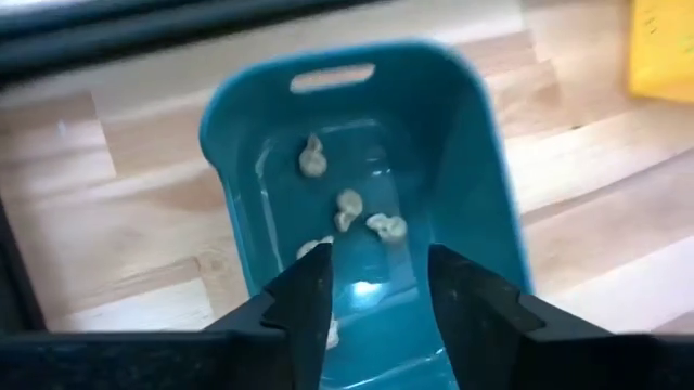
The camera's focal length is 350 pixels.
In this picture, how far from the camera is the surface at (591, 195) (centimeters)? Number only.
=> 21
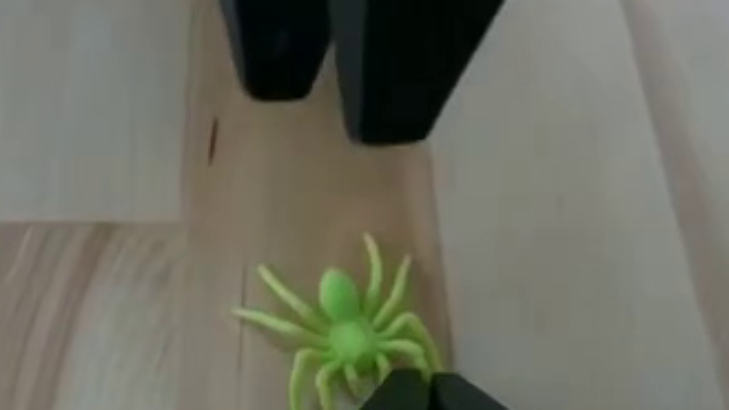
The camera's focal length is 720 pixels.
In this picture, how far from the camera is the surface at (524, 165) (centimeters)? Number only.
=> 13
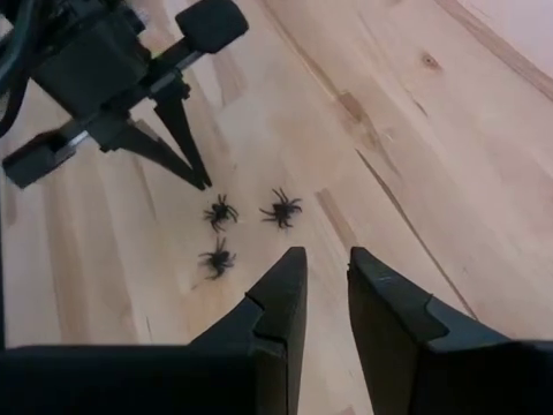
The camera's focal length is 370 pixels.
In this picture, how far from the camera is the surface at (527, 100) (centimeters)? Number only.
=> 24
